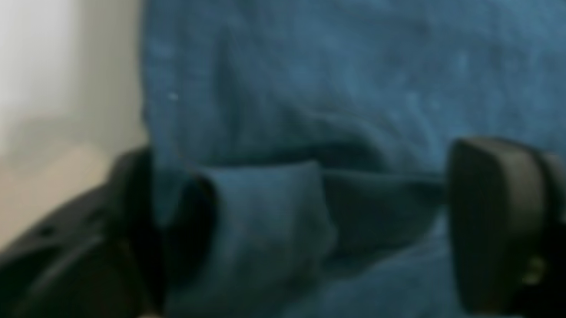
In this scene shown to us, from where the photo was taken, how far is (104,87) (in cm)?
11.4

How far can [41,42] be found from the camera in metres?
0.113

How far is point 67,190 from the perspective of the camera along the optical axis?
113 mm

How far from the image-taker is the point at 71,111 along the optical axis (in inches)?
4.46

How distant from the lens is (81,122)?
0.114 m
